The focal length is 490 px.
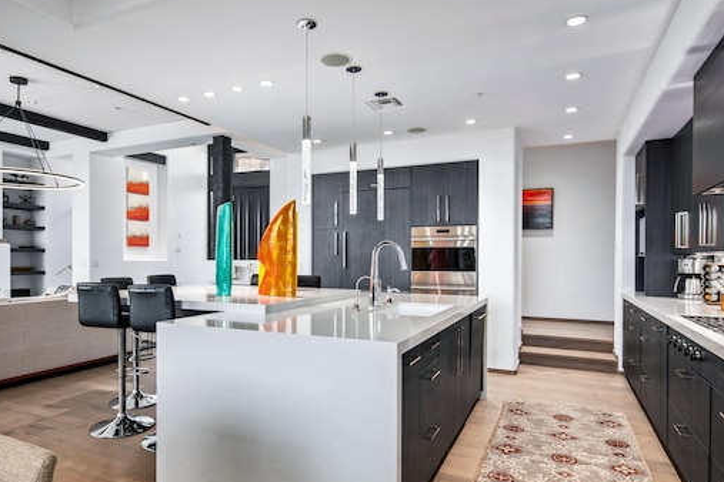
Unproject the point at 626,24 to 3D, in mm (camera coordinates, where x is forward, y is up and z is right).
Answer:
(2990, 1229, 1496)

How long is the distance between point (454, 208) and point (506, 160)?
2.39ft

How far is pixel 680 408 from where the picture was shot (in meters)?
2.69

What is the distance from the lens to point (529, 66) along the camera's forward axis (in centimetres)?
359

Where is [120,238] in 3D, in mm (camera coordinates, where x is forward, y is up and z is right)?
(7396, 32, -3736)

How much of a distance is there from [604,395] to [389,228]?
9.06 feet

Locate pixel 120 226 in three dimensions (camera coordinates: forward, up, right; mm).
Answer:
(7403, 230, -3736)

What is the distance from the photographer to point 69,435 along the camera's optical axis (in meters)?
3.09

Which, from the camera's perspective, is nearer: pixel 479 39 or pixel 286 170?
pixel 479 39

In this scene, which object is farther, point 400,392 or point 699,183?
point 699,183

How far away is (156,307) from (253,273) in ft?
18.2

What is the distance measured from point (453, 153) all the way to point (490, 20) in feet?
9.13

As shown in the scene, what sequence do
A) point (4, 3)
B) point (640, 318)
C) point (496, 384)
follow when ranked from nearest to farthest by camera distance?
point (4, 3)
point (640, 318)
point (496, 384)

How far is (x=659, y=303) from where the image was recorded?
391 cm

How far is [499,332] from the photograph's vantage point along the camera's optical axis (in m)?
5.32

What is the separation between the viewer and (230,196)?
6.23 metres

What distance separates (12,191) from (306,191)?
7666mm

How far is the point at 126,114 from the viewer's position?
6071 mm

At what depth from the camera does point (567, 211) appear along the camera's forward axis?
7.30 meters

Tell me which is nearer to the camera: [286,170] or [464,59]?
[464,59]

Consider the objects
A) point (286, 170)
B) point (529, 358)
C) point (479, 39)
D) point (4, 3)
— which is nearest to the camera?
point (4, 3)

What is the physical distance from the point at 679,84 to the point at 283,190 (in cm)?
498

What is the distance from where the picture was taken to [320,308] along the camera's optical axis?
310 cm
